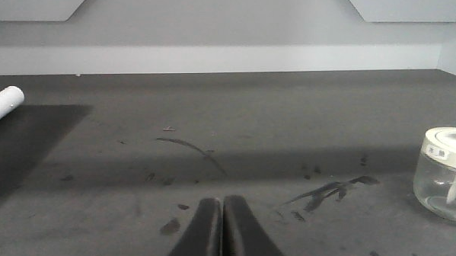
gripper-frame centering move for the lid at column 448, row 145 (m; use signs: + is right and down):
(0.24, 0.09)
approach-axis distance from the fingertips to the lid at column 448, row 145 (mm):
250
